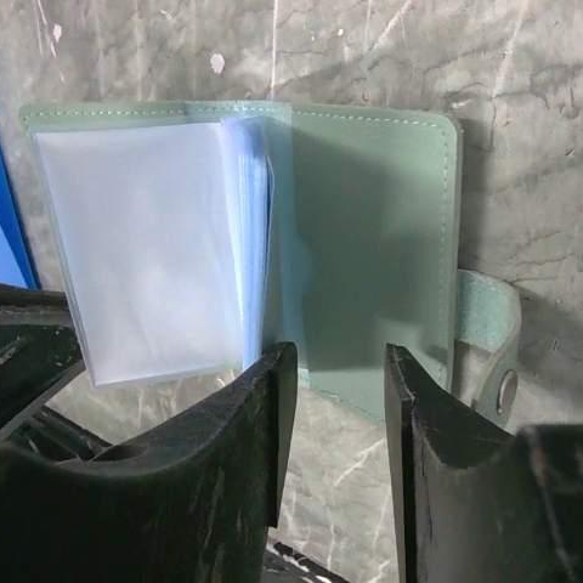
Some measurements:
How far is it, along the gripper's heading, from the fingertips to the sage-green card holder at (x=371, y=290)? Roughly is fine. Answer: About 0.02 m.
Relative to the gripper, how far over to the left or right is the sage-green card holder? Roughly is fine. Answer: Right: 0.01 m.
